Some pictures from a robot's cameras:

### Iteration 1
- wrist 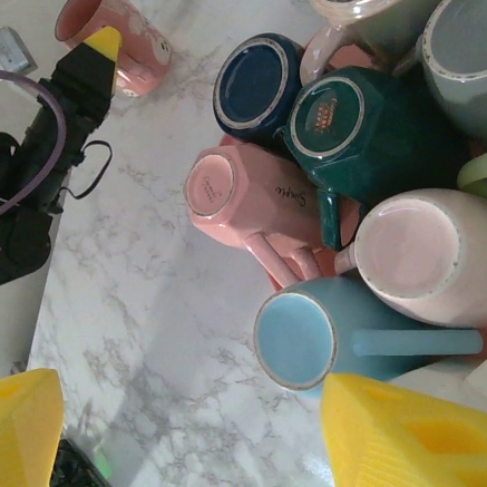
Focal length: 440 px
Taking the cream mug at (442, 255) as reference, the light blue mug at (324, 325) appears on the left side in the photo.
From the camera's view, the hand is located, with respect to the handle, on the left.

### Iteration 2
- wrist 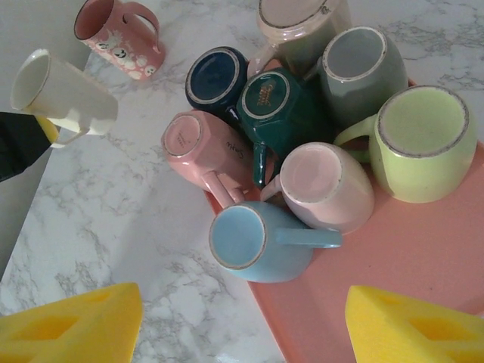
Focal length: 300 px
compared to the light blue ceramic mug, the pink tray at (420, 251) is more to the right in this shot.
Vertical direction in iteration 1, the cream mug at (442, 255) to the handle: down.
